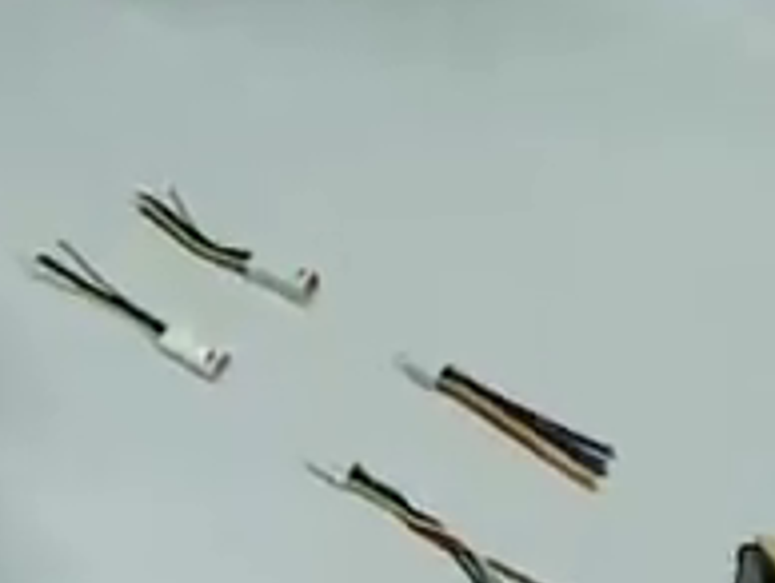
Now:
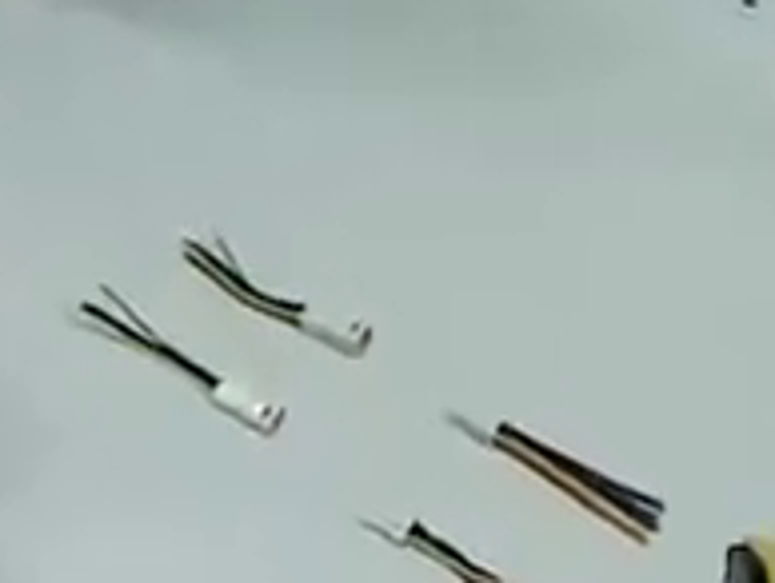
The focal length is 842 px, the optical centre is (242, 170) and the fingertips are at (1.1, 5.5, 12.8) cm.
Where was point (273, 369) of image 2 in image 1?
[219, 315]
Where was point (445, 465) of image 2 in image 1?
[387, 408]
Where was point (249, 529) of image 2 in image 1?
[193, 473]
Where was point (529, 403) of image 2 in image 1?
[476, 348]
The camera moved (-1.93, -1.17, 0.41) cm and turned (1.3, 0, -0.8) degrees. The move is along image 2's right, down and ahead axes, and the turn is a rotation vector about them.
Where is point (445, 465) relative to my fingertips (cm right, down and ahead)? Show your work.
Match in image 1: (387, 408)
Lens distortion: too large to triangulate
Depth ≈ 26.6 cm
Right of the camera ≈ 6.9 cm
Down from the camera ≈ 9.9 cm
Offset = (right, down, depth) − fingertips = (6.9, 9.9, 26.6) − (1.1, 5.5, 12.8) = (5.8, 4.4, 13.8) cm
Would closing now pinch that exact spot? no
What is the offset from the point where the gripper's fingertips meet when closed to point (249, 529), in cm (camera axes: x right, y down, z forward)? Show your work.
Match in image 1: (193, 473)
Lens distortion: significant, but it mostly cancels in the depth
With the camera's turn undone = (193, 473) rotated by (-1.3, 0, 0.8) degrees = (188, 494)
Parallax in x = 188 − 249 = -61 px
Pixels from centre = 188 − 242 = -54 px
Depth = (focal length × move right − pixels from centre × move ahead) / parallax = (842 × (-1.93) − (-54) × 0.41) / (-61) = (-1625.06 − (-22.14)) / (-61) = -1602.92 / (-61) = 26.3 cm
Right of the camera ≈ 0.2 cm
Down from the camera ≈ 12.0 cm
Offset = (right, down, depth) − fingertips = (0.2, 12.0, 26.3) − (1.1, 5.5, 12.8) = (-0.9, 6.5, 13.5) cm
Would closing now pinch that exact spot? no
